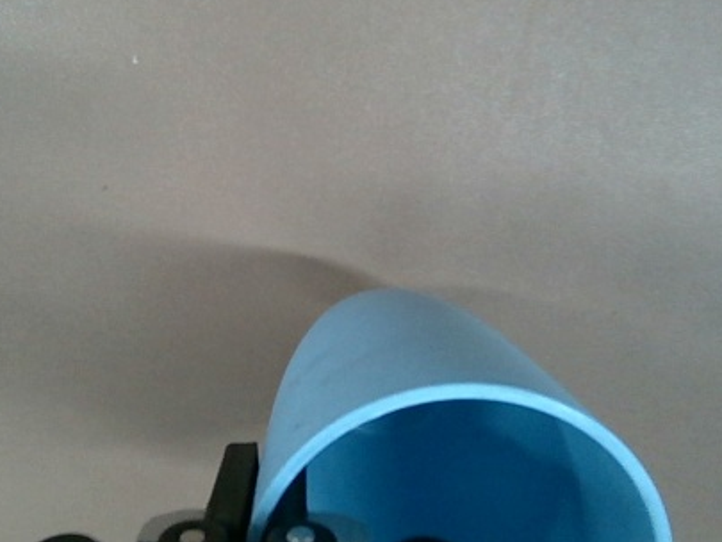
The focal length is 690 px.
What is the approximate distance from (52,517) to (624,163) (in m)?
0.235

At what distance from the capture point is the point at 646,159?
9.28 inches

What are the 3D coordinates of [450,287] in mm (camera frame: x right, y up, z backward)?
(30, -6, -238)

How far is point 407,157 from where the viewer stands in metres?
0.228

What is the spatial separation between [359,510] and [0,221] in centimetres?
14.5

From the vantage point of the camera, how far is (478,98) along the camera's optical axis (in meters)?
0.226

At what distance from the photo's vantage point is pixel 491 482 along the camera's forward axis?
0.639 ft

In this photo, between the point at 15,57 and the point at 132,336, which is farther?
the point at 132,336

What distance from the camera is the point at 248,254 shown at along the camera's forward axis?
22.9cm

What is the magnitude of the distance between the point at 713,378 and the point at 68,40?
0.248 meters

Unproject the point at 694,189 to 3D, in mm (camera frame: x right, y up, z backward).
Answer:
(111, 27, -239)

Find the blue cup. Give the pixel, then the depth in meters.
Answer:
(480, 501), 0.192 meters

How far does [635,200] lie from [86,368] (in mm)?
195

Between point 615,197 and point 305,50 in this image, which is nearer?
point 305,50

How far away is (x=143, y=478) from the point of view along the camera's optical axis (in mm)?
243

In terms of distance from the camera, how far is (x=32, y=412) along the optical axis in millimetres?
233

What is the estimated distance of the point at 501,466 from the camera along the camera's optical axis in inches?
7.73

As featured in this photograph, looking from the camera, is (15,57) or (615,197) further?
(615,197)
